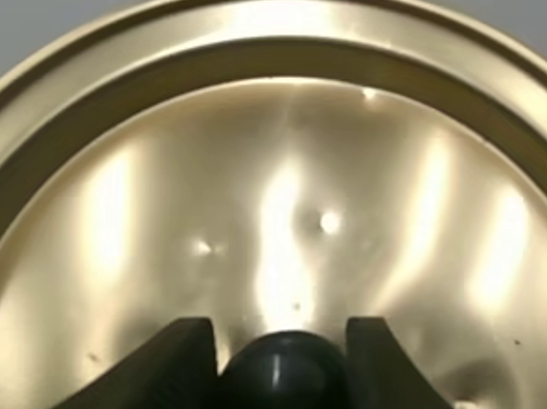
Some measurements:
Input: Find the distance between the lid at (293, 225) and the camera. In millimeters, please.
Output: 151
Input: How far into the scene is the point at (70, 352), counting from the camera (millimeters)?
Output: 153
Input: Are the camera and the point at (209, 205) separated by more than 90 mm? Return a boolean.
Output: true
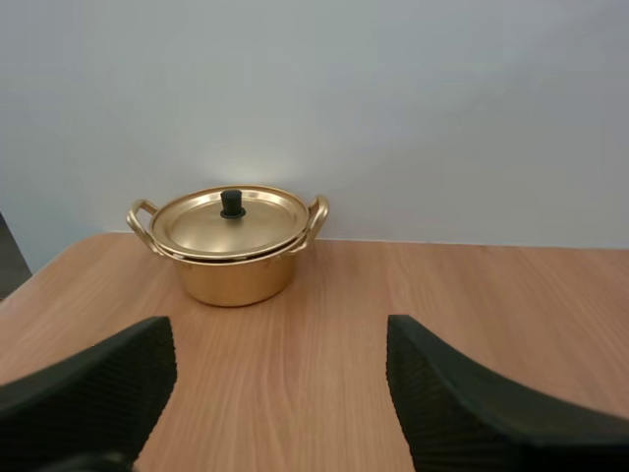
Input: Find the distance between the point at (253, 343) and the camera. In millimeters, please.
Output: 359
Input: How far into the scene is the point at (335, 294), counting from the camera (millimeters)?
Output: 424
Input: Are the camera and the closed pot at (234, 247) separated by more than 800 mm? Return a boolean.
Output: false
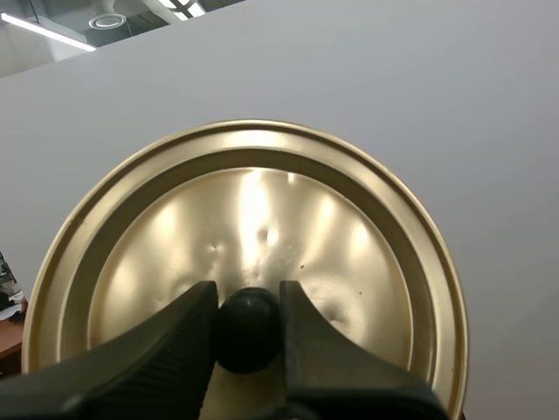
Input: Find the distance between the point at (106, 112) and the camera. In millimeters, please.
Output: 482
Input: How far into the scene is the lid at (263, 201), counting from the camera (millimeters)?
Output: 152
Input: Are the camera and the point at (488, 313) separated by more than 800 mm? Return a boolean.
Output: false
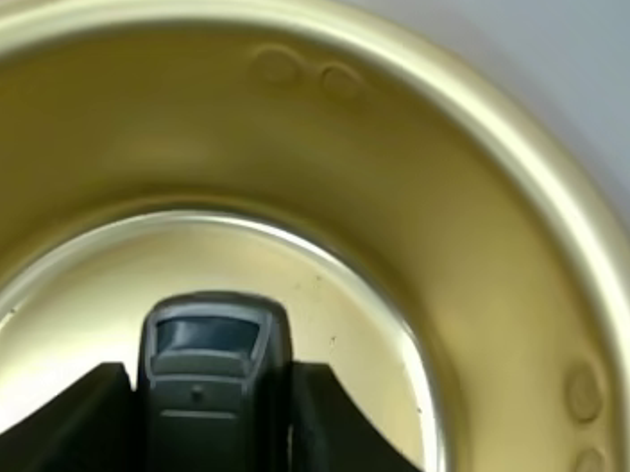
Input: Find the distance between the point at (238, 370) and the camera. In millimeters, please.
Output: 107
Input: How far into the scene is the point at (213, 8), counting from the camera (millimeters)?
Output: 147
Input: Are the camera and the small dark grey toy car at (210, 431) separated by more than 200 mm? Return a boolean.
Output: false
